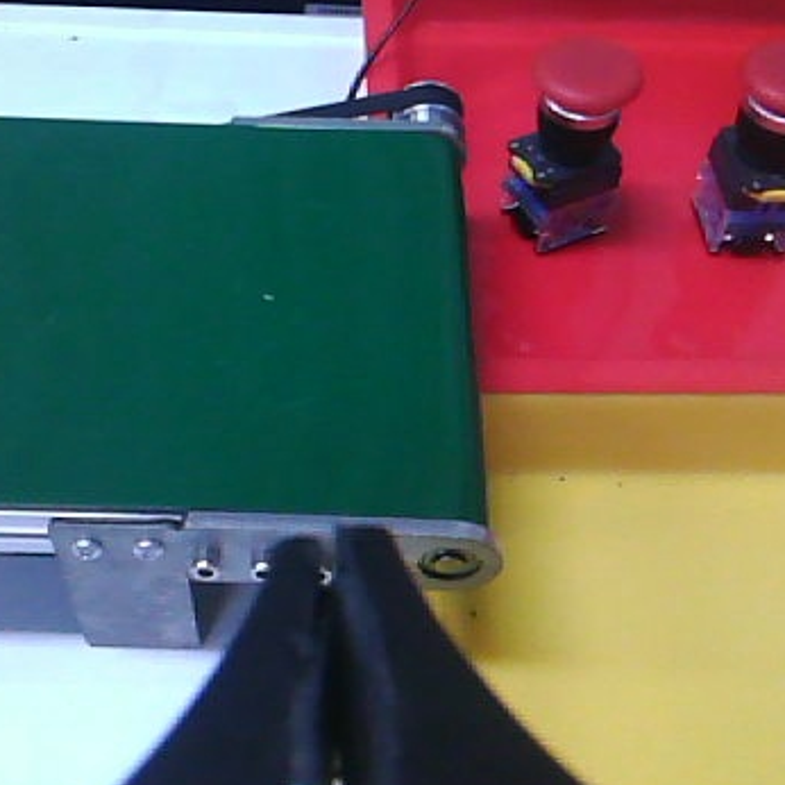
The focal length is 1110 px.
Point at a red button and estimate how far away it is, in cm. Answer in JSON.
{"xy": [591, 76], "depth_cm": 38.0}
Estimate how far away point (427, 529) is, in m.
0.275
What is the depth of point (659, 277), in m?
0.423
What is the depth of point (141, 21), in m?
0.527
